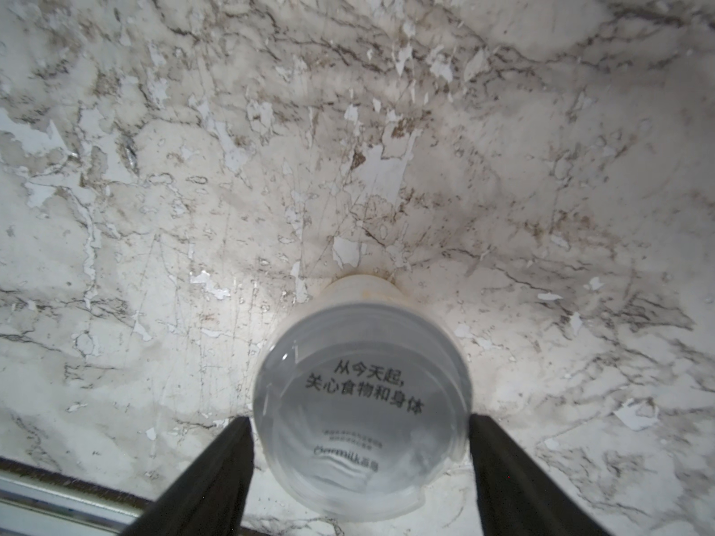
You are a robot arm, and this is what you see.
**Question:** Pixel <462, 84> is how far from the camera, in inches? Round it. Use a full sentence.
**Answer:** The camera sees pixel <462, 84> at a depth of 5 in.

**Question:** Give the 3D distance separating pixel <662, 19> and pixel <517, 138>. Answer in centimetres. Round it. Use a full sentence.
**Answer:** Going straight from pixel <662, 19> to pixel <517, 138> covers 7 cm.

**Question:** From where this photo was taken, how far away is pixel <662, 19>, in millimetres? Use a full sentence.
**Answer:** From the lens, pixel <662, 19> is about 119 mm away.

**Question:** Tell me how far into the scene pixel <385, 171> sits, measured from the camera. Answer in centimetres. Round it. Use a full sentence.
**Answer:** Pixel <385, 171> appears at a camera distance of 13 cm.

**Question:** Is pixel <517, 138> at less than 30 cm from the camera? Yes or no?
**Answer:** Yes.

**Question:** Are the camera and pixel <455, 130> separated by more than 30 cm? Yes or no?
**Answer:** No.

